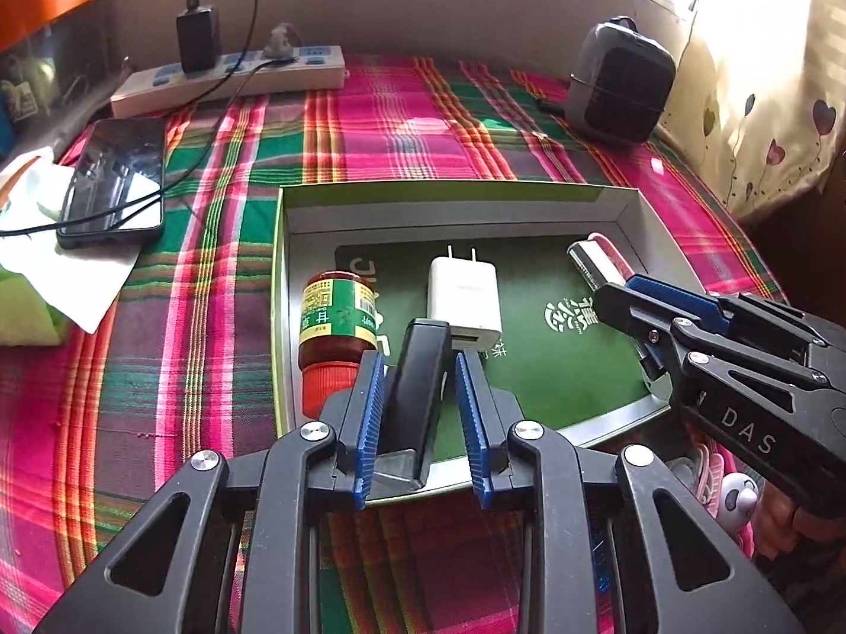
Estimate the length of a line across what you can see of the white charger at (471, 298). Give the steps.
Real span ~ 3.3 cm
Edge pixels: (427, 298), (498, 298)
Apparent span = 498 - 427 = 71 px
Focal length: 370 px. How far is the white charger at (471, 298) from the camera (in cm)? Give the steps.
Depth = focal length * real span / apparent span = 370 * 3.3 / 71 = 17.2 cm
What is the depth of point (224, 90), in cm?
28.5
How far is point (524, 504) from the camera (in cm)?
6.5
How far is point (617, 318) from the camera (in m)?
0.140
